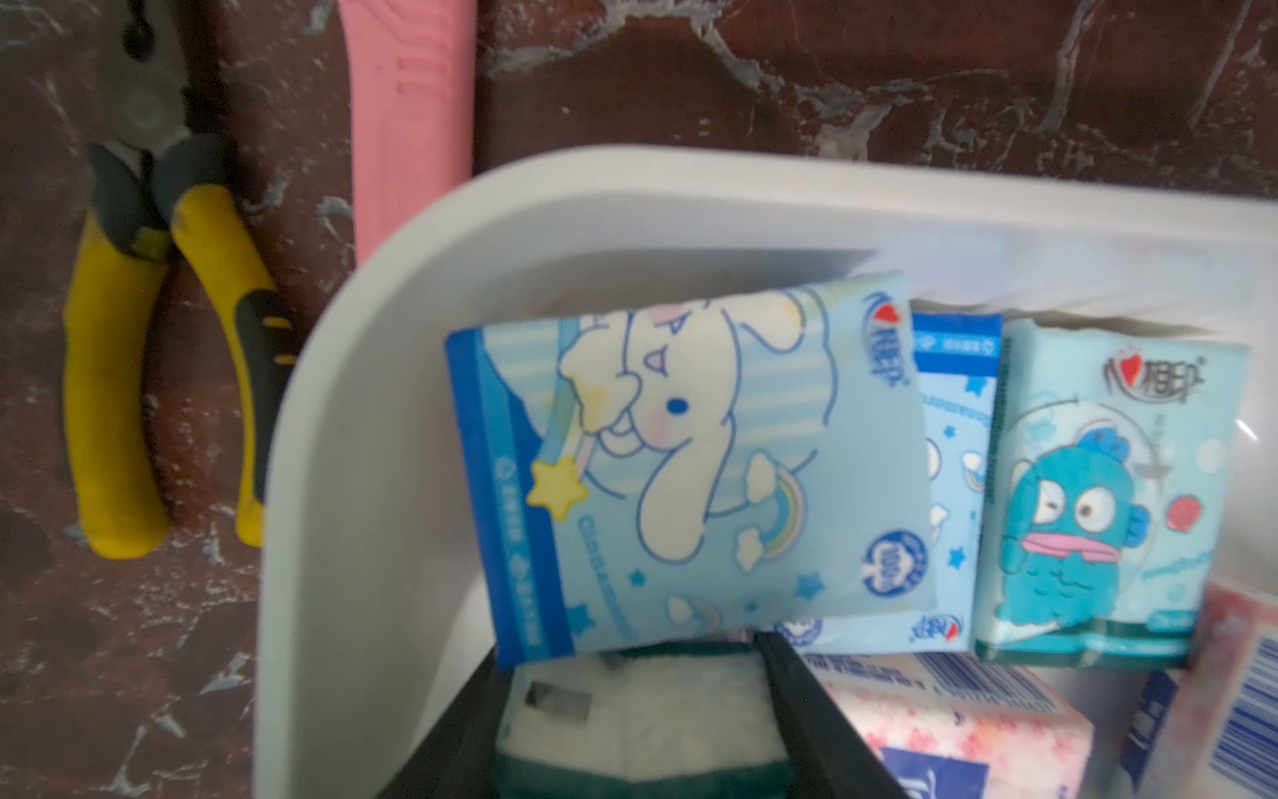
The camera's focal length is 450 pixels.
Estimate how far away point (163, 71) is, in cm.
10.8
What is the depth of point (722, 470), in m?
0.07
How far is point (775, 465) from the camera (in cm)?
6.7
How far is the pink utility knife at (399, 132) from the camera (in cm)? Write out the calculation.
Actual size: about 2.9 cm
Opposite edges: (352, 132), (472, 132)
Apparent size = 472 - 352 = 120 px
Distance from the camera = focal length * actual size / apparent size = 450 * 2.9 / 120 = 10.9 cm
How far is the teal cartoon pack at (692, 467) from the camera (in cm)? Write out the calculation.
Actual size: about 7.0 cm
Opposite edges: (471, 499), (924, 435)
Apparent size = sqrt((924 - 471)^2 + (499 - 435)^2) = 457 px
Distance from the camera = focal length * actual size / apparent size = 450 * 7.0 / 457 = 6.9 cm
